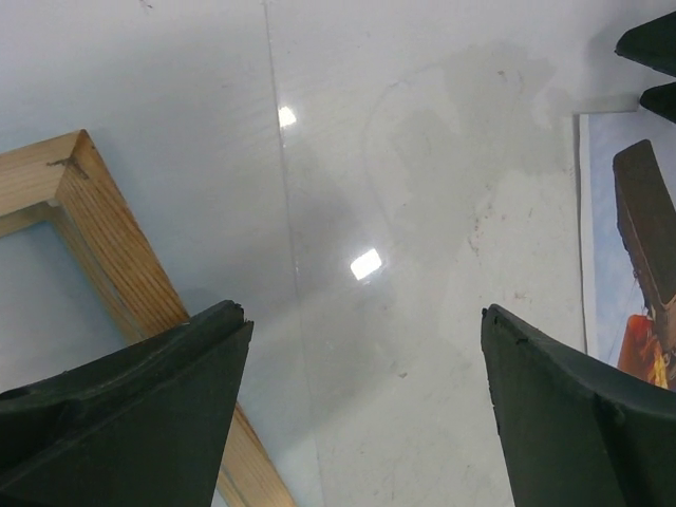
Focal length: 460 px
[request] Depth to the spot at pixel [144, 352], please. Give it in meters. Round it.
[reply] Its depth is about 0.10m.
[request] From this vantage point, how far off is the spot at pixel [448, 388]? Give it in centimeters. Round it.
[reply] That's 24cm.
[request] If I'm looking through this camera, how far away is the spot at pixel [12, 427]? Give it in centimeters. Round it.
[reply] About 6cm from the camera.
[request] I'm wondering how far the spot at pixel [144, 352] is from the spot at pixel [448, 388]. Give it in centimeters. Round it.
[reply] Best guess: 18cm.
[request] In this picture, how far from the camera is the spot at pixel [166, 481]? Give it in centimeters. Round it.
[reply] It's about 10cm away.
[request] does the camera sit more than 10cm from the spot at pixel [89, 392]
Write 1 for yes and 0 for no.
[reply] 0
